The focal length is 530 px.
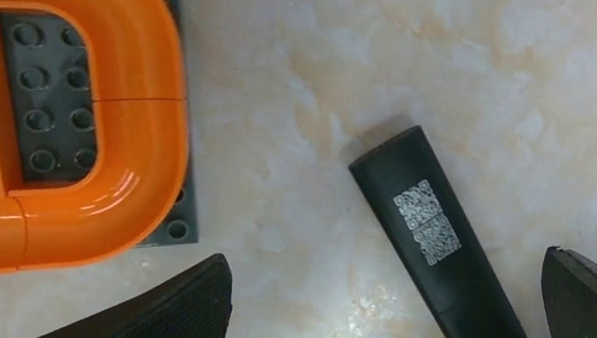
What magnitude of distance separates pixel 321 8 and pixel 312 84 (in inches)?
1.34

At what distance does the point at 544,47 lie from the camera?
25.7 cm

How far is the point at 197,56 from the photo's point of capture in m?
0.242

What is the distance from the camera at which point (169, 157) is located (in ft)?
0.724

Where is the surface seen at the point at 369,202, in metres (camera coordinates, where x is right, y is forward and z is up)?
(0.034, 0.251, -0.016)

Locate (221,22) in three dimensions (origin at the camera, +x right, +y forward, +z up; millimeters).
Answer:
(-32, 241, 62)

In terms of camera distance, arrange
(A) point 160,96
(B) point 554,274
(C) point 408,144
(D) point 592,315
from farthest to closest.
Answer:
1. (C) point 408,144
2. (A) point 160,96
3. (B) point 554,274
4. (D) point 592,315

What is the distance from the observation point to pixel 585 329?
0.111 m

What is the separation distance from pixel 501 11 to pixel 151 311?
0.722ft

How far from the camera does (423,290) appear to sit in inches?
10.17

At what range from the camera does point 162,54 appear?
0.704 ft

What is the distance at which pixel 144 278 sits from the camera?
25.6cm

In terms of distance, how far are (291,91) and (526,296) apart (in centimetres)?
17.0

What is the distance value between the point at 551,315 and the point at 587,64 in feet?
0.582

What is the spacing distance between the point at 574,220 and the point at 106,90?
238 mm

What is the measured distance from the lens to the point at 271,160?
0.830 feet

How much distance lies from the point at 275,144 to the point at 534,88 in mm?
135

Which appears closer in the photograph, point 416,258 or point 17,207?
point 17,207

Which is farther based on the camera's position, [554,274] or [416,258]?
[416,258]

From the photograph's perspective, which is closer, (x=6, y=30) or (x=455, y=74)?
(x=6, y=30)

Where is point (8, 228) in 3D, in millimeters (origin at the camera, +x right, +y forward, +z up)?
(-106, 218, -23)

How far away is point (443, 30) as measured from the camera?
25.1cm

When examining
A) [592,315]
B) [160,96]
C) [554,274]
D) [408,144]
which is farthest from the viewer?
[408,144]
